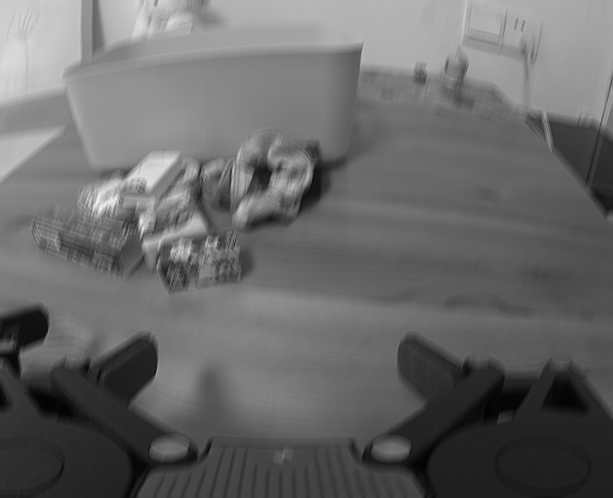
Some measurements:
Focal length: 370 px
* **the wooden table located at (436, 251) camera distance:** 267 mm
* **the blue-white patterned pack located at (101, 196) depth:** 281 mm
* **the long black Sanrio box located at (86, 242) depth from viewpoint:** 236 mm
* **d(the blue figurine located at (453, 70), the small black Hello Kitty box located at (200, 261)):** 622 mm
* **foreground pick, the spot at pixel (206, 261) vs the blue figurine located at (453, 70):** The spot at pixel (206, 261)
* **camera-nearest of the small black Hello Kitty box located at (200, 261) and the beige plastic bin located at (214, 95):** The small black Hello Kitty box
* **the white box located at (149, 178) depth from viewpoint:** 270 mm
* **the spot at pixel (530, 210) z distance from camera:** 316 mm
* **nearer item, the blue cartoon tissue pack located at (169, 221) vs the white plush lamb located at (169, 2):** The blue cartoon tissue pack
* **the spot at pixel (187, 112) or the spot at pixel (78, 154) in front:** The spot at pixel (187, 112)
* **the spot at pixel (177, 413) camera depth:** 168 mm
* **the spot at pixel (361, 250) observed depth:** 266 mm
